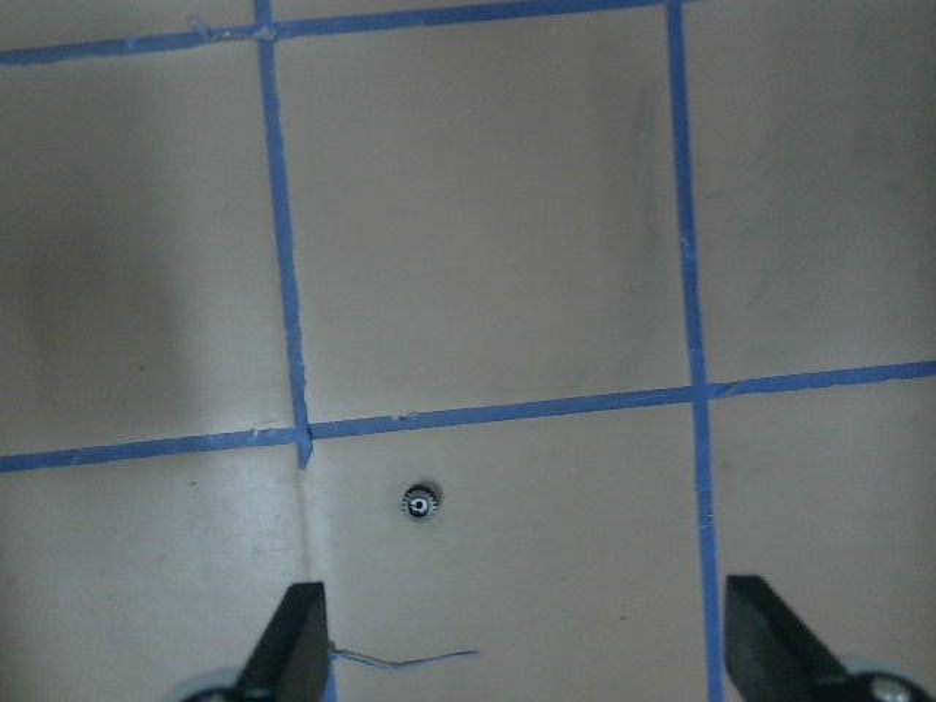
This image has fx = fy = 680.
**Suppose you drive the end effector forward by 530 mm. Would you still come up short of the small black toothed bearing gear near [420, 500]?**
no

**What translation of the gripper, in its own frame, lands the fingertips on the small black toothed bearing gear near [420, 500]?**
left 44 mm, down 64 mm, forward 255 mm

